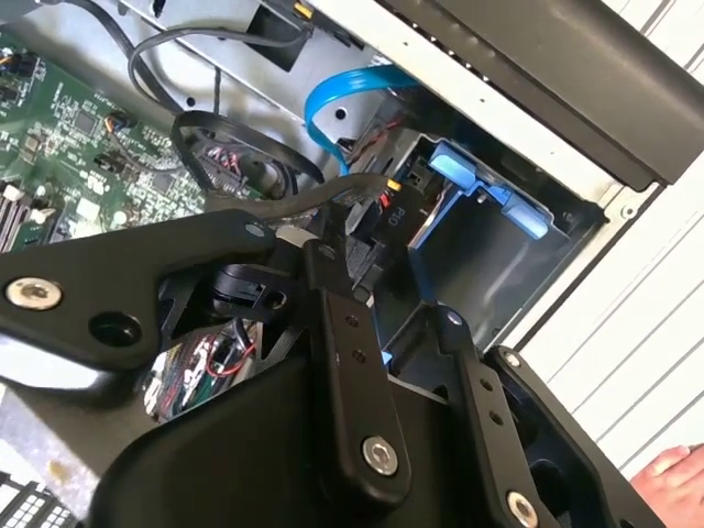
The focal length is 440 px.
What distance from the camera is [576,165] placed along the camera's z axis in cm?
13.6

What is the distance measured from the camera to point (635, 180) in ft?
0.448

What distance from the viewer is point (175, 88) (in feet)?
0.922

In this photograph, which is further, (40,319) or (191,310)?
(191,310)

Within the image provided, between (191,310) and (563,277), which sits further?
(563,277)

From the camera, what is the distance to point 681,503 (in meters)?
0.498

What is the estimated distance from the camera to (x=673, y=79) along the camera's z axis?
0.131 meters

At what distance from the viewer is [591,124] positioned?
0.131 m

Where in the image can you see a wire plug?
(372, 224)

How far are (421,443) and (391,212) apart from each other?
0.300ft

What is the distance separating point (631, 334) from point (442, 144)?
290 mm

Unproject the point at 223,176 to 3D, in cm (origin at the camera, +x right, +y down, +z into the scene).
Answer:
(-8.3, -5.6, 28.5)

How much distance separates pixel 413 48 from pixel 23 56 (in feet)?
0.882

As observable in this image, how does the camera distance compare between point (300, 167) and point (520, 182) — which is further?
point (300, 167)

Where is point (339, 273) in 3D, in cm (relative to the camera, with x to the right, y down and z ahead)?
(-0.3, 0.3, 11.3)

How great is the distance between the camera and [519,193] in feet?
0.498

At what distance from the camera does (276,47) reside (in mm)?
189

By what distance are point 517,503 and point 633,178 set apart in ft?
0.370
